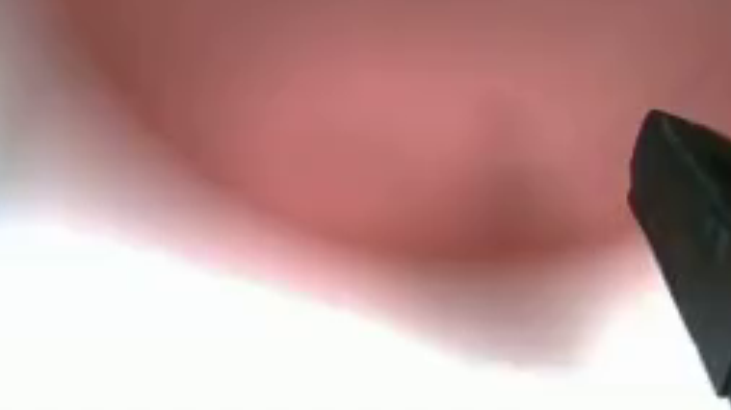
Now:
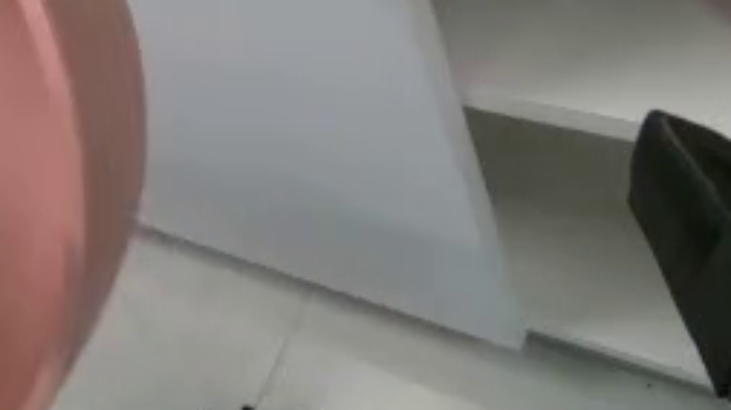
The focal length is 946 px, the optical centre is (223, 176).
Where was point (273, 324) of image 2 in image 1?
out of view
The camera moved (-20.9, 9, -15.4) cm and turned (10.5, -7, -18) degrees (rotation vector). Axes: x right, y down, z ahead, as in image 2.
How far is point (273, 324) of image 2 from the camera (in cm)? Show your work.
Match in image 1: out of view, so can't triangulate
Depth ≈ 80.2 cm
